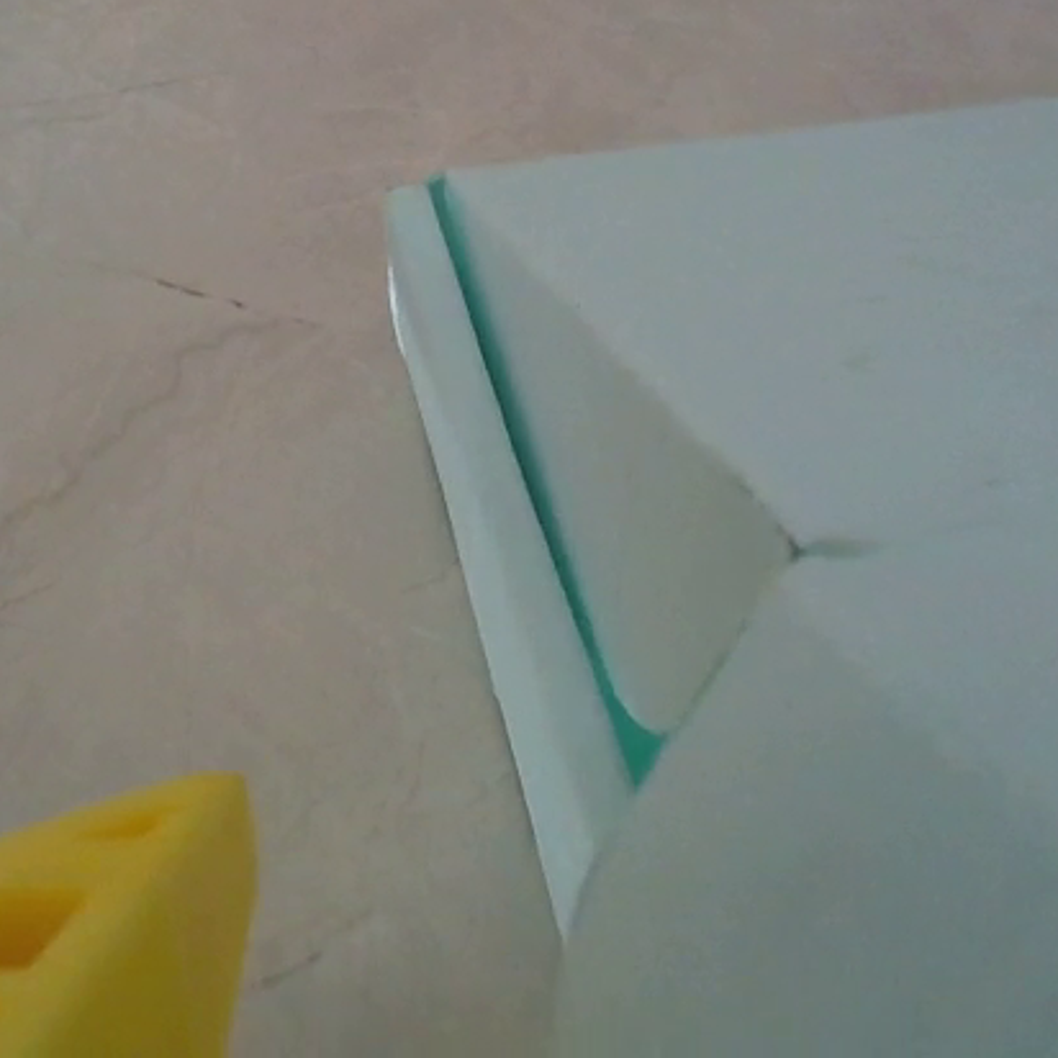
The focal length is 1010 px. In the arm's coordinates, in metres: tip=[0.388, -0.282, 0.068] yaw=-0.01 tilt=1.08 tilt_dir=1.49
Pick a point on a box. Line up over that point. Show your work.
Box: pixel (923, 494)
Going straight down, the gripper lands at: (461, 924)
Offset right in the image ≈ 0.028 m
Offset up in the image ≈ 0.015 m
Image right, in the arm's axes = (cos(yaw), sin(yaw)) = (cos(-0.01), sin(-0.01)) = (1.000, -0.010)
Image up, in the arm's axes = (-sin(yaw), cos(yaw)) = (0.010, 1.000)
Move = offset right · image right + offset up · image up = 0.028 · (1.000, -0.010) + 0.015 · (0.010, 1.000) = (0.028, 0.015) m
New position = tip + move = (0.388, -0.282) + (0.028, 0.015) = (0.416, -0.267) m
Length of the move = √(0.028² + 0.015²) = 0.032 m
Lined up before the move (within 0.02 m)? 0.032 ≥ 0.02, so no
